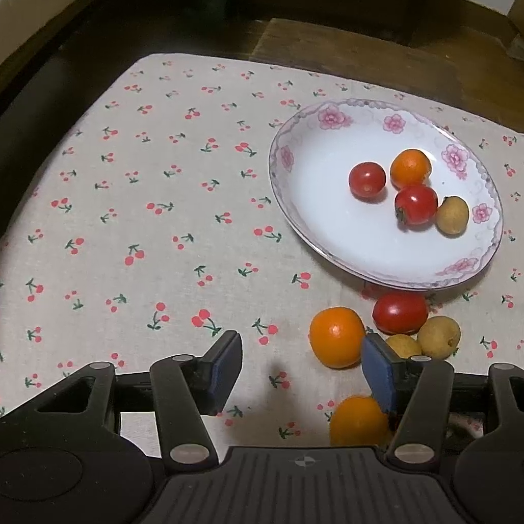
> Determine the physical width of the tomato seen at (400, 310). Tell me briefly.
Something like 3.6 centimetres.
> What's the straight distance from the tomato seen at (400, 310) over to the cherry-print cloth seen at (151, 239)? Answer in a sentence.
They're about 17.3 centimetres apart.
